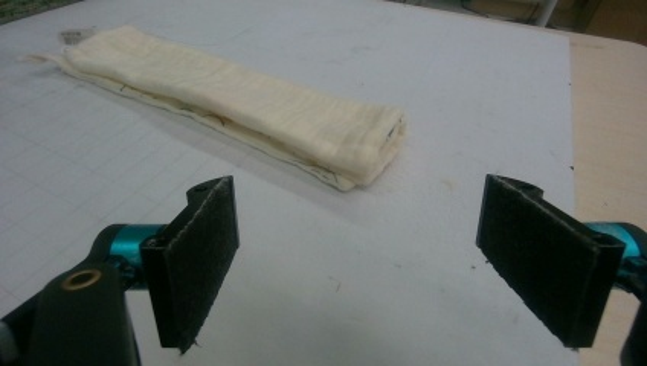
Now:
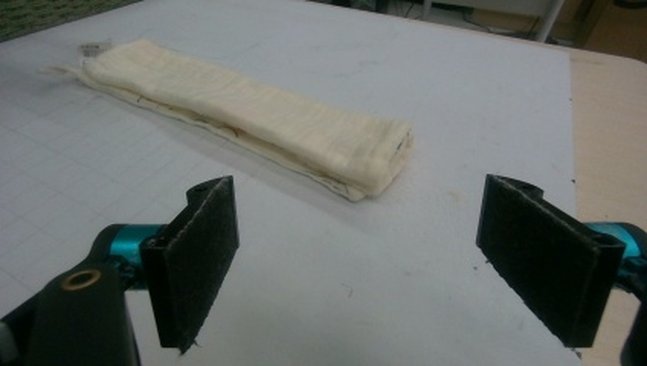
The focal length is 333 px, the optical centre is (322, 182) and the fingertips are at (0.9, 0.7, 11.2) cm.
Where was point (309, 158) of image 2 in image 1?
[296, 147]
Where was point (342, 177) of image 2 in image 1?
[331, 166]
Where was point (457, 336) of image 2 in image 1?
[449, 330]
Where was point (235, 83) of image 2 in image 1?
[222, 70]
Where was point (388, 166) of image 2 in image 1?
[378, 154]
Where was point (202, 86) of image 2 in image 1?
[187, 73]
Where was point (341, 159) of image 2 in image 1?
[329, 147]
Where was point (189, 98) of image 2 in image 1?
[174, 86]
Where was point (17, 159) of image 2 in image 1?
out of view
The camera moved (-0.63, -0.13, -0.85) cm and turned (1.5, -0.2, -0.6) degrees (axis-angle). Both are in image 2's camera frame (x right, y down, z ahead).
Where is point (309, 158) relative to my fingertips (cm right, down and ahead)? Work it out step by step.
In image 1: (296, 147)
Lens distortion: small
Corrected for the turn = (296, 147) rotated by (-1.5, 0.2, 0.6) degrees = (298, 156)
Parallax in x = 298 - 309 = -11 px
Pixels from centre = 298 - 322 = -24 px
Depth = (focal length * move right - pixels from centre * move ahead) / parallax = (333 * (-0.63) - (-24) * (-0.85)) / (-11) = (-209.79 - 20.4) / (-11) = -230.19 / (-11) = 20.9 cm
Right of the camera = (x - centre x) * depth / focal length = (309 - 322) * 20.9 / 333 = -0.8 cm
Down from the camera = (y - centre y) * depth / focal length = (158 - 182) * 20.9 / 333 = -1.5 cm
From the fingertips = (right, down, depth) - fingertips = (-0.8, -1.5, 20.9) - (0.9, 0.7, 11.2) = (-1.7, -2.2, 9.7) cm
Between the fingers? no
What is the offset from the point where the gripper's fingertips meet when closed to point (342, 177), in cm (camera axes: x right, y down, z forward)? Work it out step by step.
In image 1: (331, 166)
Lens distortion: small
Corrected for the turn = (331, 166) rotated by (-1.5, 0.2, 0.6) degrees = (332, 175)
Parallax in x = 332 - 342 = -10 px
Pixels from centre = 332 - 322 = 10 px
Depth = (focal length * move right - pixels from centre * move ahead) / parallax = (333 * (-0.63) - 10 * (-0.85)) / (-10) = (-209.79 - (-8.5)) / (-10) = -201.29 / (-10) = 20.1 cm
Right of the camera = (x - centre x) * depth / focal length = (342 - 322) * 20.1 / 333 = 1.2 cm
Down from the camera = (y - centre y) * depth / focal length = (177 - 182) * 20.1 / 333 = -0.3 cm
From the fingertips = (right, down, depth) - fingertips = (1.2, -0.3, 20.1) - (0.9, 0.7, 11.2) = (0.3, -1.0, 8.9) cm
Between the fingers? no
